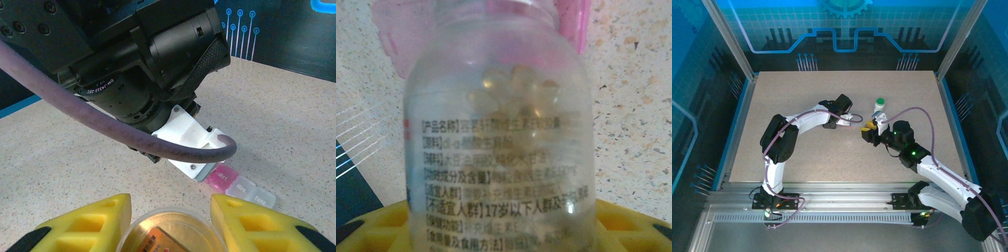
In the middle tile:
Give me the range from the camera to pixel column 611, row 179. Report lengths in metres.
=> 0.124
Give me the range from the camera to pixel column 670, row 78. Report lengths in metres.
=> 0.082
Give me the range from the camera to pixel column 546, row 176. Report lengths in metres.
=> 0.050
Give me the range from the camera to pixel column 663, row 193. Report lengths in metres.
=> 0.112
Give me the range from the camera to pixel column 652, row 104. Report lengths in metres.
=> 0.091
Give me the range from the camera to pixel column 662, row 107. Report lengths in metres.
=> 0.089
